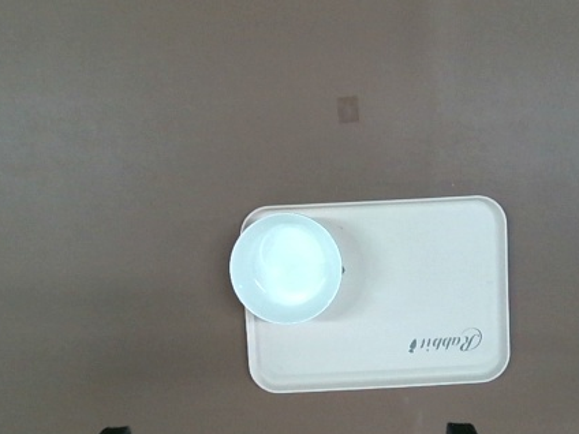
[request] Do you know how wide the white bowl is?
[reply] 4.7 in.
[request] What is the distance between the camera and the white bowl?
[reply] 23.6 in.
